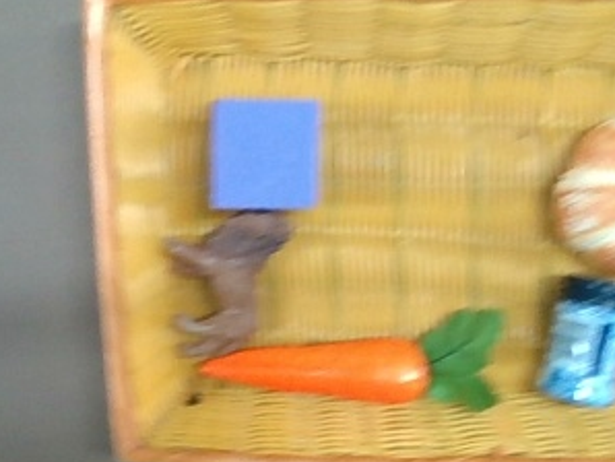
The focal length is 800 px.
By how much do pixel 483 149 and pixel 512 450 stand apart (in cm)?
19.3

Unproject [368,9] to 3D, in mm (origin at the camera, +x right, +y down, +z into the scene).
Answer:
(33, -123, 471)

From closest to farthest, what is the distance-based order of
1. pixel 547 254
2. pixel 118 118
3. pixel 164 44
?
pixel 118 118 < pixel 164 44 < pixel 547 254

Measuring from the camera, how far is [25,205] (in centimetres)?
52.3

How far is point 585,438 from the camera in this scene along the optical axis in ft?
1.666

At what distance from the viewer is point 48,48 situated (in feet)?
1.703

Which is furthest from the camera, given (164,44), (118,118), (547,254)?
(547,254)

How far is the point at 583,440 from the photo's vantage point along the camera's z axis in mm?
506

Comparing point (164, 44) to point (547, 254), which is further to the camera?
point (547, 254)

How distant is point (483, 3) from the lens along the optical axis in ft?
1.535

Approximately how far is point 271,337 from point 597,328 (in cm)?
20.6

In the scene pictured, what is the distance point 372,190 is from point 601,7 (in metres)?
0.166

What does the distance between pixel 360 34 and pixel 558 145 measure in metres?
0.148

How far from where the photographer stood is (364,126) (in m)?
0.526

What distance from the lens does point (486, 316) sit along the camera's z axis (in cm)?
52.5

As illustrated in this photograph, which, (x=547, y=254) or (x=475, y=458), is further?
(x=547, y=254)

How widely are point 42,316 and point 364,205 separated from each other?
0.745 feet

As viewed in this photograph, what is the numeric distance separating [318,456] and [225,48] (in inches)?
10.24

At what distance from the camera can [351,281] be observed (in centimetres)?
53.0

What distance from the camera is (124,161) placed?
0.470 meters

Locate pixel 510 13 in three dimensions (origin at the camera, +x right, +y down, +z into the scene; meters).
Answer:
(0.114, -0.121, 0.476)

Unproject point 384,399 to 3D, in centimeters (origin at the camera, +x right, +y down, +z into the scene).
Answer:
(5.0, 11.0, 51.7)

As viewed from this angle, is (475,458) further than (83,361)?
No
